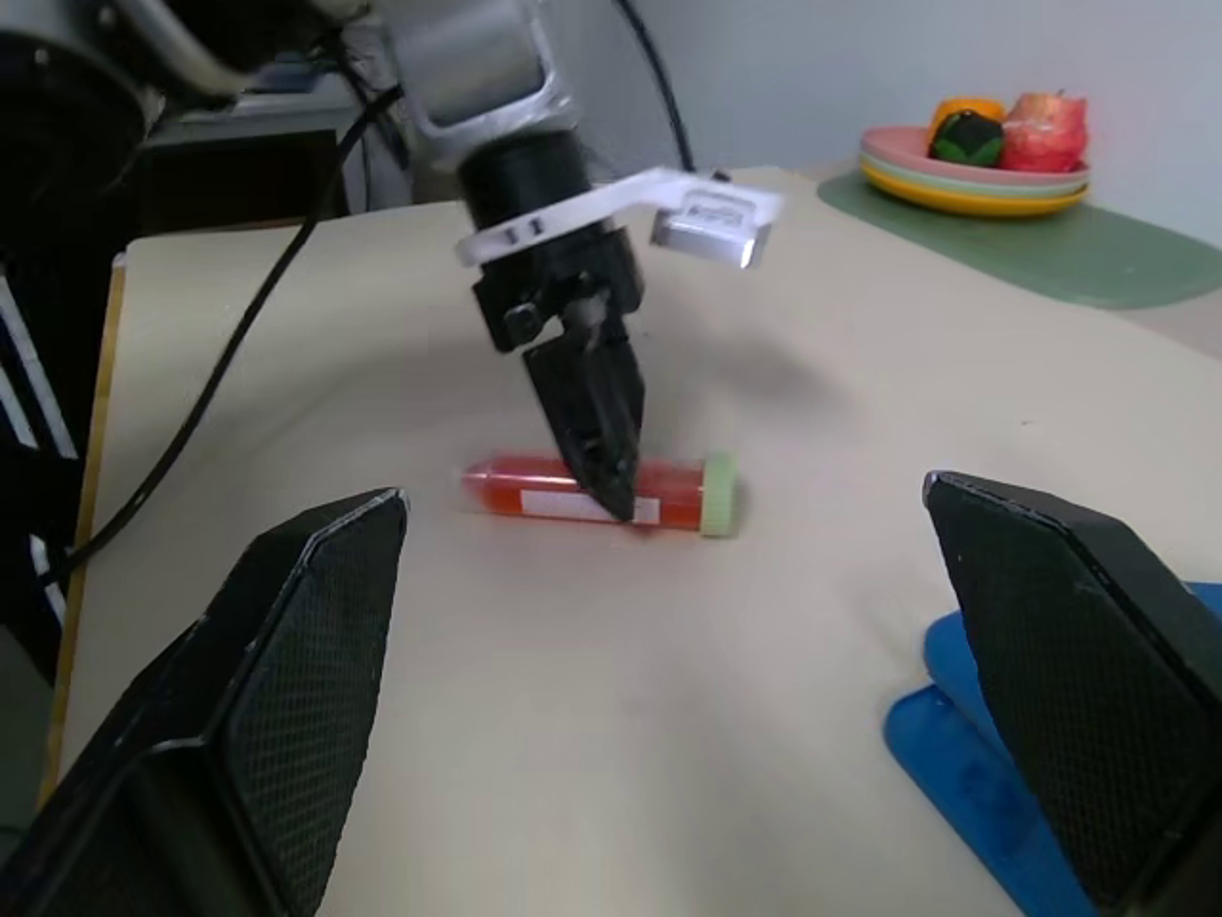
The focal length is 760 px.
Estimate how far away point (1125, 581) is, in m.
0.067
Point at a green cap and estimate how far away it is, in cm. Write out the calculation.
Location: (718, 469)
Endpoints: (717, 537), (721, 454)
Apparent span = √((721 - 717)² + (537 - 454)²) = 83 px
Actual span ≈ 3.4 cm
Distance from the camera = focal length · actual span / apparent span = 760 · 3.4 / 83 = 31.1 cm
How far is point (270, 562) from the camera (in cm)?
7.1
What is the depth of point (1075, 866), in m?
0.071
